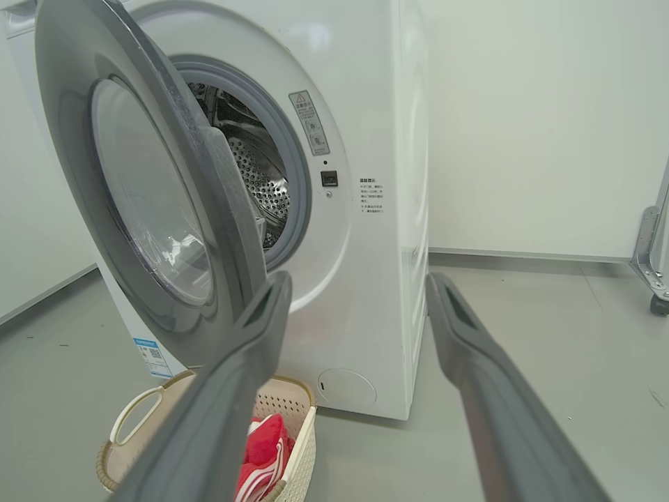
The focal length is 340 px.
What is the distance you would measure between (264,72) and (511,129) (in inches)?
29.66

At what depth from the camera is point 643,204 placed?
882 millimetres

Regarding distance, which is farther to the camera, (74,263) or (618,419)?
(74,263)

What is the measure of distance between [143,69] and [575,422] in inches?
32.13

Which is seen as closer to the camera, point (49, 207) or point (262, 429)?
point (262, 429)

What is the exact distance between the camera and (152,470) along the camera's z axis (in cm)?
5.1

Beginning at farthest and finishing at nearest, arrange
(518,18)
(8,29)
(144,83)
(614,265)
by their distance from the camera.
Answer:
(614,265)
(518,18)
(8,29)
(144,83)

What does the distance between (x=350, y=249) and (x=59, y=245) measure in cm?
126.1

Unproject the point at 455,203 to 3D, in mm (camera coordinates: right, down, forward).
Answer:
(376, -147, 1065)

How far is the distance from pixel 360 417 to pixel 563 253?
802mm

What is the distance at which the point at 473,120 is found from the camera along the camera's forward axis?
3.126ft

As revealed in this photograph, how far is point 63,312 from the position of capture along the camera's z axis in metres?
1.249

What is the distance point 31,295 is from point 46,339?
179 millimetres

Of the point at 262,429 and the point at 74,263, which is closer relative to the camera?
the point at 262,429

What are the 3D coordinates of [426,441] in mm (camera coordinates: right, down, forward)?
(171, 354, 598)

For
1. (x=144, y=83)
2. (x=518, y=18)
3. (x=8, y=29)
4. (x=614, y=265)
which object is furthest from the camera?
(x=614, y=265)

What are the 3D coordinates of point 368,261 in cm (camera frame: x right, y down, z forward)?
(4.9, 1.5, 49.1)

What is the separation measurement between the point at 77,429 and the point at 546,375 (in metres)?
1.041

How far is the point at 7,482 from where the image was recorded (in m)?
0.609

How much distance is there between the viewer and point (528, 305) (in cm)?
94.9

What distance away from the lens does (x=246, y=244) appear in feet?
0.965

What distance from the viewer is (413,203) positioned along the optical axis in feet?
1.734

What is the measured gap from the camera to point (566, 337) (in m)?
0.804
